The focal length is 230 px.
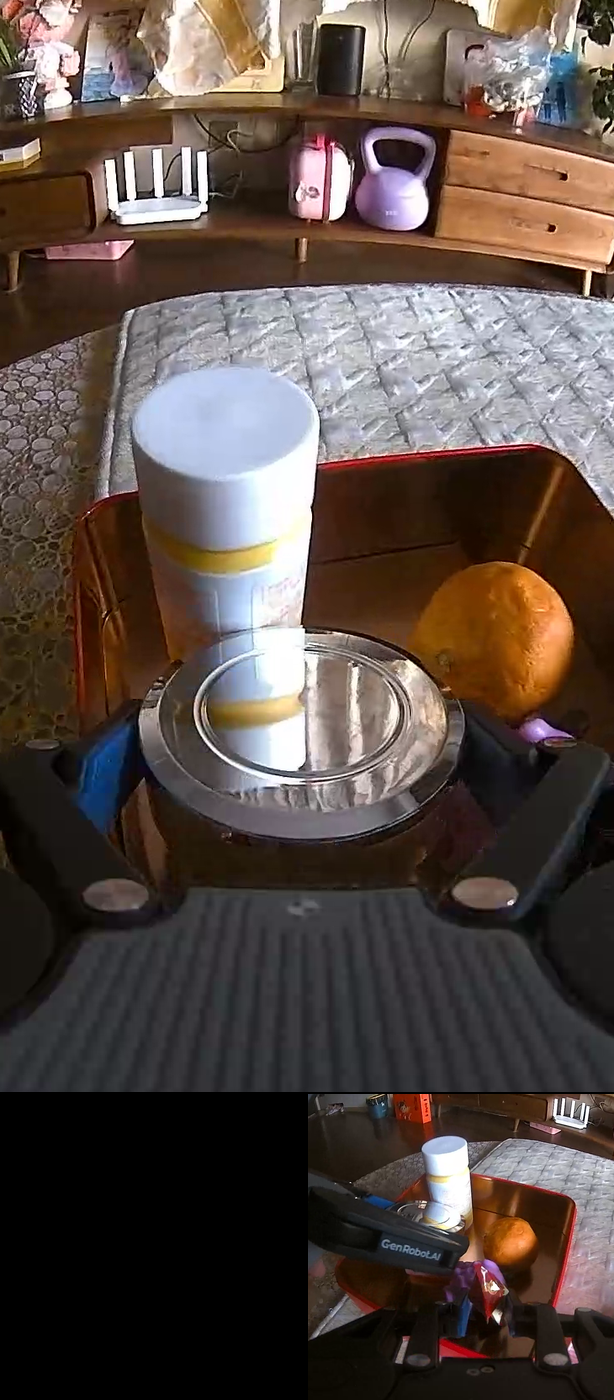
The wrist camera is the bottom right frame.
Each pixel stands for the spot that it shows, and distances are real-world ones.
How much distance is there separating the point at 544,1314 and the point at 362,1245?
0.08 metres

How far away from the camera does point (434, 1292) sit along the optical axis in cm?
22.5

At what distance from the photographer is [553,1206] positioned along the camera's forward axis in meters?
0.23

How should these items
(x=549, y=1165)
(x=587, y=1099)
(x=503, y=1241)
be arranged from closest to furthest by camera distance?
(x=503, y=1241)
(x=549, y=1165)
(x=587, y=1099)

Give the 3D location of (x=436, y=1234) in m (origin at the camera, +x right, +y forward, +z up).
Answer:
(-0.013, 0.122, 0.006)

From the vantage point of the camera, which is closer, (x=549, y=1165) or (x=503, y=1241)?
(x=503, y=1241)

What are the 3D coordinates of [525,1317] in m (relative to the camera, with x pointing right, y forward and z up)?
(0.028, 0.096, -0.031)

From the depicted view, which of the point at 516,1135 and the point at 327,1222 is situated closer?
the point at 327,1222

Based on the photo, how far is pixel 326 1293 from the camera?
0.25m

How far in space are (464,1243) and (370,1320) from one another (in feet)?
0.22

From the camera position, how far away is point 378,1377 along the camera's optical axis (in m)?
0.05

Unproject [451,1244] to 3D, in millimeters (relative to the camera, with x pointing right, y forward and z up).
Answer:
(-5, 123, 1)

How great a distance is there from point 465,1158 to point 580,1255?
0.549ft

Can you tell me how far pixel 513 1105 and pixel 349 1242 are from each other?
1724mm

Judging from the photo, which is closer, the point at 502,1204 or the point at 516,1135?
the point at 502,1204

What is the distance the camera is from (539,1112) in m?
1.34

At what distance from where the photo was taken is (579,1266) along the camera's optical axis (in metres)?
0.23

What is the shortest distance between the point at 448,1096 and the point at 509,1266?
2.03 m

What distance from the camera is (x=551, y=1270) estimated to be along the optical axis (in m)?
0.23

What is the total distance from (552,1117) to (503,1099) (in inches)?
15.46

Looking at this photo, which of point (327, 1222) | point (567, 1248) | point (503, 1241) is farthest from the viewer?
point (503, 1241)

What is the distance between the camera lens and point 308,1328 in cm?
21.8

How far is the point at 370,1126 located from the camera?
7.122 ft
